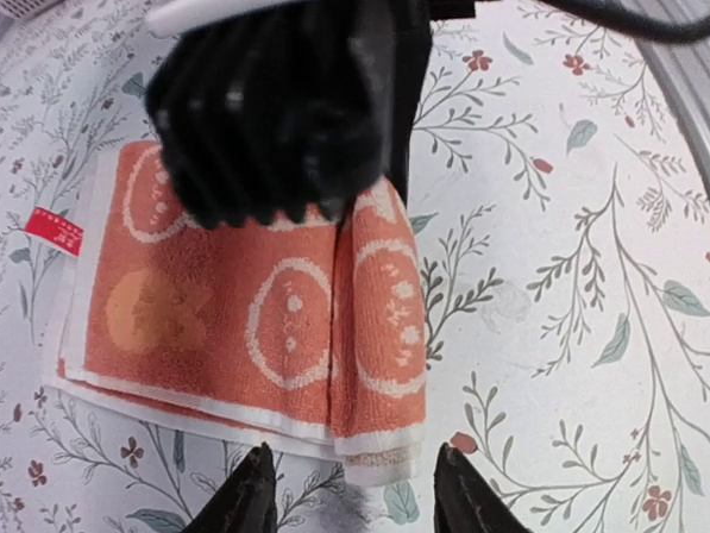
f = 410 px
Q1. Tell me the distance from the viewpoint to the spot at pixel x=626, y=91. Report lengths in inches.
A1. 7.4 inches or so.

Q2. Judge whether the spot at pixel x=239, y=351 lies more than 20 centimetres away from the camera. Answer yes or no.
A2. no

